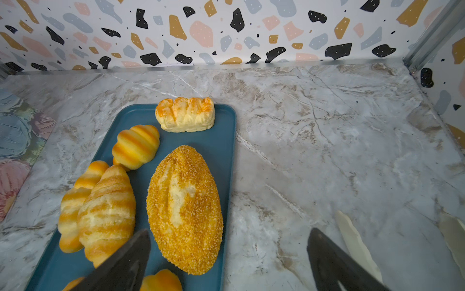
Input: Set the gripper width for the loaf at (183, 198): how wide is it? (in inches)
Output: The loaf at (183, 198): about 3.7 in.
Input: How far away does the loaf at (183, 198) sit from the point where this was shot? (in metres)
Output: The loaf at (183, 198) sits about 0.207 m away.
